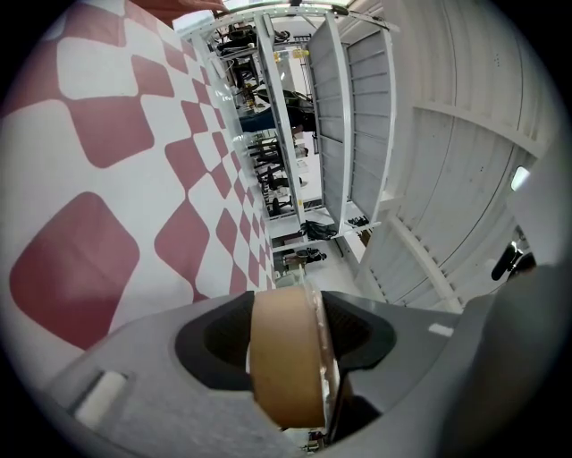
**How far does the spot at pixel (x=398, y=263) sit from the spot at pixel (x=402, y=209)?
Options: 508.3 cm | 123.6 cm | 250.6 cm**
123.6 cm

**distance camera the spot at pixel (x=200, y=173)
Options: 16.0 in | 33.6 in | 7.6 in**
7.6 in

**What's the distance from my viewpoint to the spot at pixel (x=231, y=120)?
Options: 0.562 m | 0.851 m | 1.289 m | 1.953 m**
0.851 m

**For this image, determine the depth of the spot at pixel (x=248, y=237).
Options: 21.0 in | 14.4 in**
14.4 in

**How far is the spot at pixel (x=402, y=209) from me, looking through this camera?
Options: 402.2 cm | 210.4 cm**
210.4 cm

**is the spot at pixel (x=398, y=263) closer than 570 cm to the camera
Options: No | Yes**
Yes

